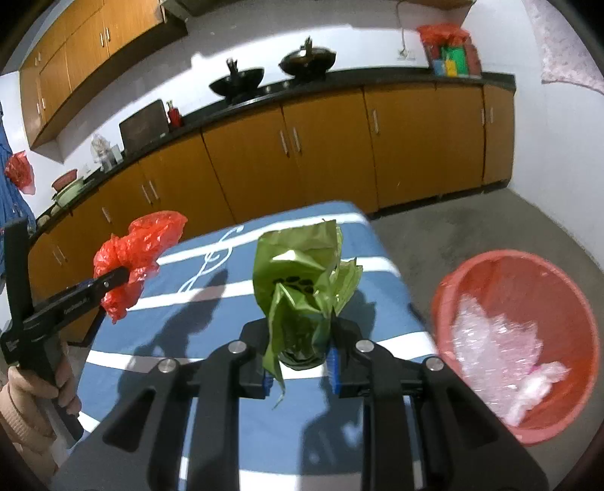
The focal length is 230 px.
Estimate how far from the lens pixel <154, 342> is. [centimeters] 27.5 cm
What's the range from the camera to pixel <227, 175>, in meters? 1.015 m
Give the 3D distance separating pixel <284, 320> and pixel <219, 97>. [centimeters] 161.3 cm
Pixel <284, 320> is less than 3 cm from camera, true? no
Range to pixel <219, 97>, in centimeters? 122.4 cm
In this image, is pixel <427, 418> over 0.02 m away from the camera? yes
